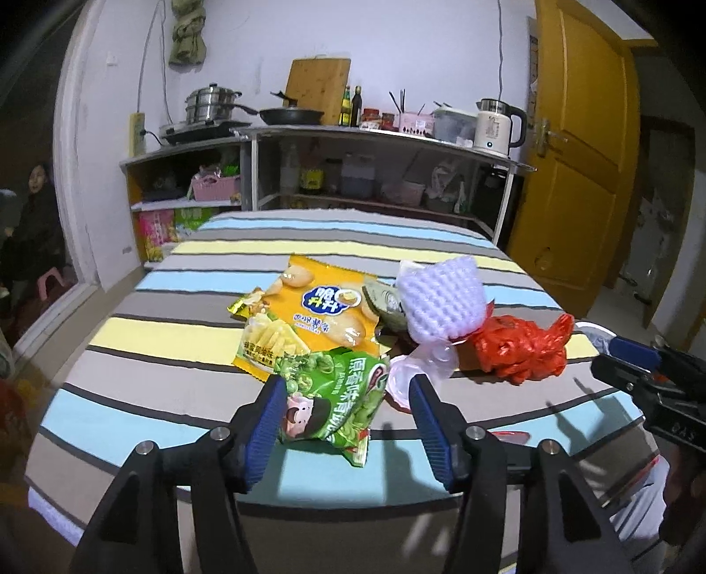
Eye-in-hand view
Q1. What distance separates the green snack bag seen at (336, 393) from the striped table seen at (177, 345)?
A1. 6 in

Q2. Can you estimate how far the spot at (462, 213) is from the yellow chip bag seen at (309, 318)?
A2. 50 in

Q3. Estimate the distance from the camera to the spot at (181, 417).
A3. 6 in

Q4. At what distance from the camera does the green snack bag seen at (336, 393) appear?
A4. 5 in

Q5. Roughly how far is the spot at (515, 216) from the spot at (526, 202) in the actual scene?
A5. 4 in

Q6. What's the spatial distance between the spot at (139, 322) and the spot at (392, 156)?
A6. 53 in

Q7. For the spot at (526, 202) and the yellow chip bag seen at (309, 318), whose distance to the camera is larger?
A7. The spot at (526, 202)

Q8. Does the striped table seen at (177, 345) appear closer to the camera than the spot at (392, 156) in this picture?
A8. Yes

